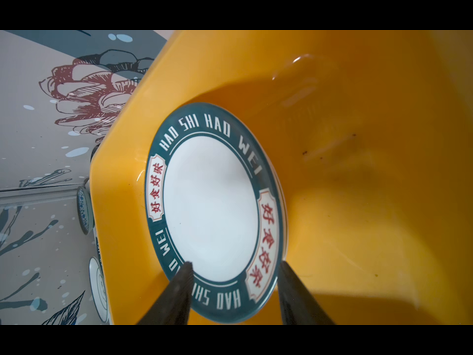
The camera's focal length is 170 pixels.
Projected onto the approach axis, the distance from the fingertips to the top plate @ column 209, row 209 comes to 0.068 m.
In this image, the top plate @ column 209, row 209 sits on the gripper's left.
